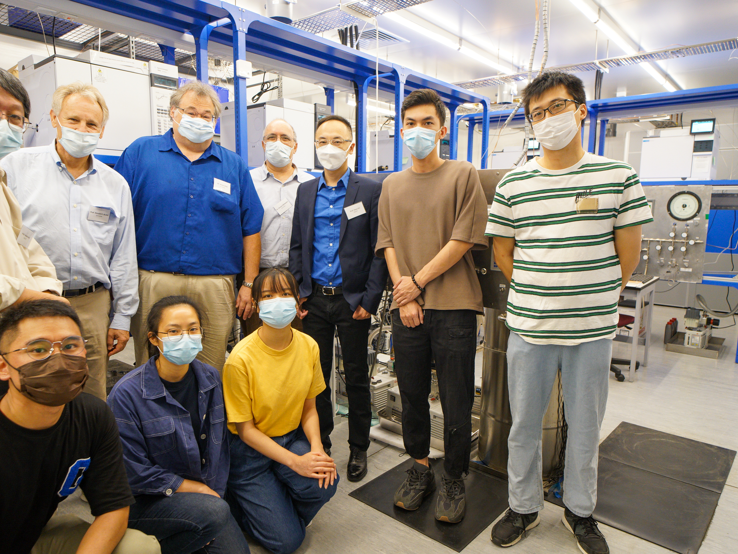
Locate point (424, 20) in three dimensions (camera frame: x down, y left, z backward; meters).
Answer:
(-3.06, -0.66, -5.72)

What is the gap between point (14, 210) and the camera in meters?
1.56

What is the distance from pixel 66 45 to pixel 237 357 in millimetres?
5214

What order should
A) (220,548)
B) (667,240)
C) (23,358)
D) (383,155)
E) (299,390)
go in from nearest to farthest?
(23,358), (220,548), (299,390), (667,240), (383,155)

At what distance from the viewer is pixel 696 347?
186 inches

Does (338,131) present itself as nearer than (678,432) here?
Yes

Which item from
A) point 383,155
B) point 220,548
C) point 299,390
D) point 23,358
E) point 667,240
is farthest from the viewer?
point 383,155

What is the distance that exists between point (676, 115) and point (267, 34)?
7973mm

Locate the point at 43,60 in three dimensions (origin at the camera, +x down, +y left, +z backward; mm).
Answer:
(-1004, 1510, -2207)

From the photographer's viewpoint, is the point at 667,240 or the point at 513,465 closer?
the point at 513,465

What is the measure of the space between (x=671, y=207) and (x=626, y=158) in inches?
148

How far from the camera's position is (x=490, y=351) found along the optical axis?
2444 mm

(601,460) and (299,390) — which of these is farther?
(601,460)

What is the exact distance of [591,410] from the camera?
178 centimetres

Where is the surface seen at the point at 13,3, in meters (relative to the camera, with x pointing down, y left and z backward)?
(-1.34, 1.74, -2.33)

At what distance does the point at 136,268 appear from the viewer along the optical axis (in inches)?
78.9

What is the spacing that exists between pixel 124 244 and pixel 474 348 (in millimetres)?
1512

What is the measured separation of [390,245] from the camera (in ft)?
6.91

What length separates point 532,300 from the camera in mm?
1771

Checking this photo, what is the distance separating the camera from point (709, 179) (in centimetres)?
469

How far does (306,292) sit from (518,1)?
4549mm

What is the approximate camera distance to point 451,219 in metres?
1.98

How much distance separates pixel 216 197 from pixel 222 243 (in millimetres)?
202
